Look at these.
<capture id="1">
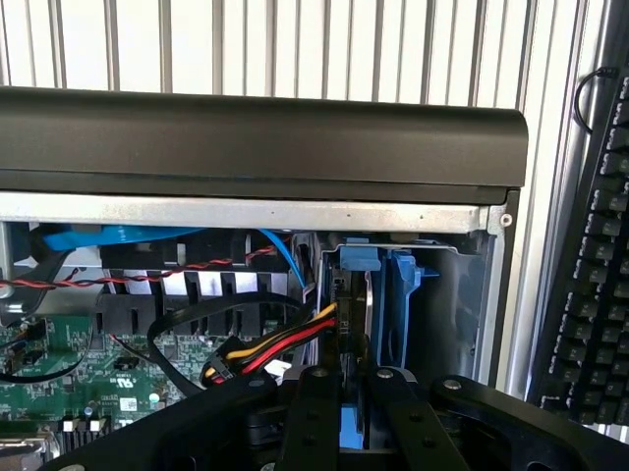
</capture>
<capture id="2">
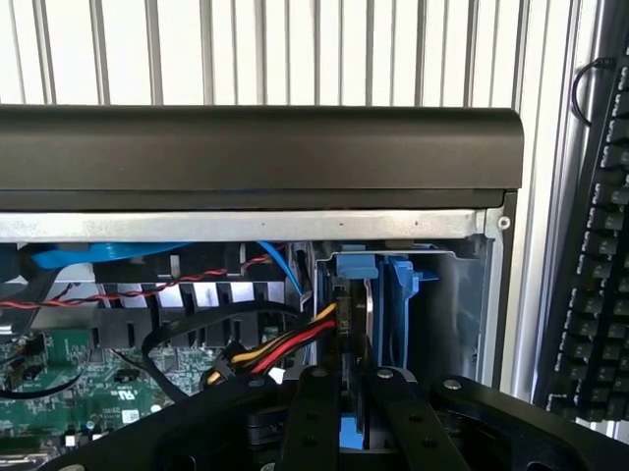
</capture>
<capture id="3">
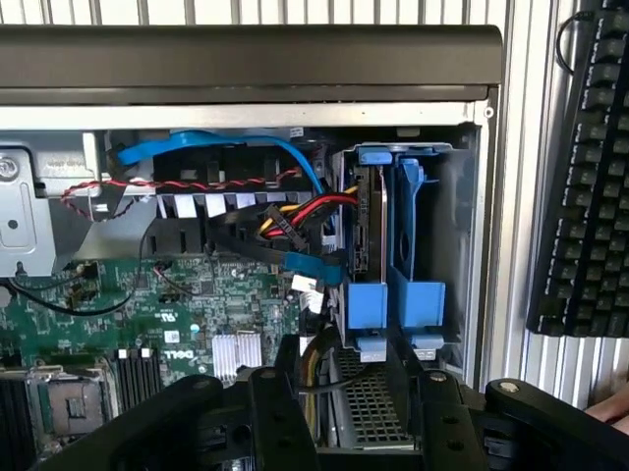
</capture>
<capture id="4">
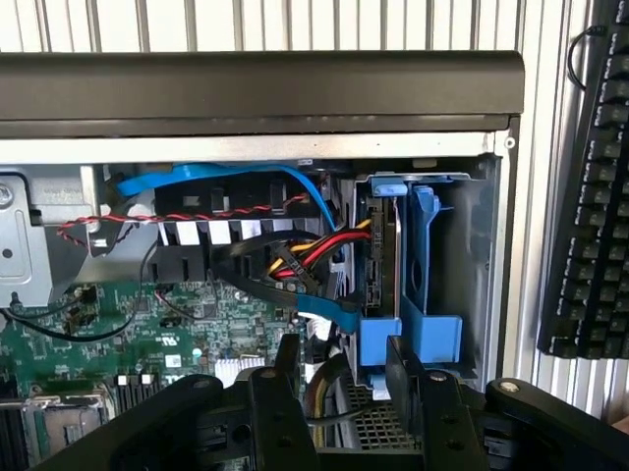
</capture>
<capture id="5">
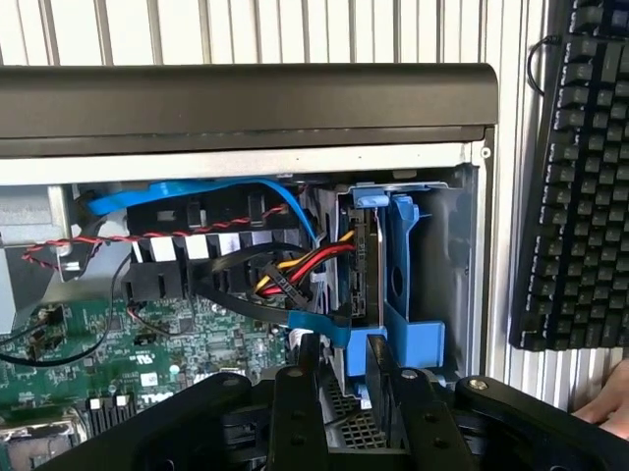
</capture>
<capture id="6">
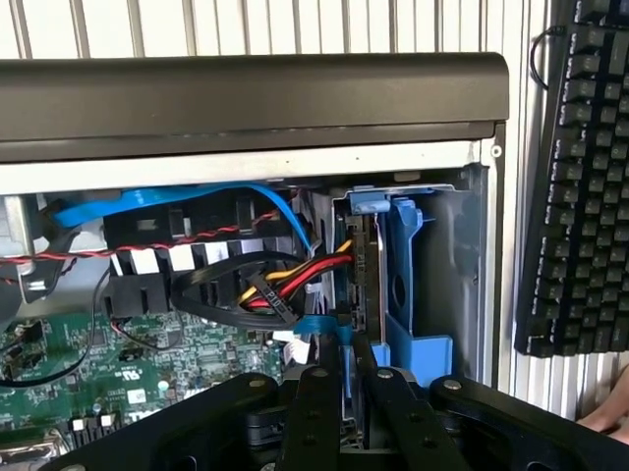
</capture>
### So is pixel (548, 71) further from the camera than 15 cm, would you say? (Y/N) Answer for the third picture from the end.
Y

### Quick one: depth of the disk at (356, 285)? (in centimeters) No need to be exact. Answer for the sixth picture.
18 cm

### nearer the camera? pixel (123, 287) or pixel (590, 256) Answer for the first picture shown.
Pixel (123, 287)

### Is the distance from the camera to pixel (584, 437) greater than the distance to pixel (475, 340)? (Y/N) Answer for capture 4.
N

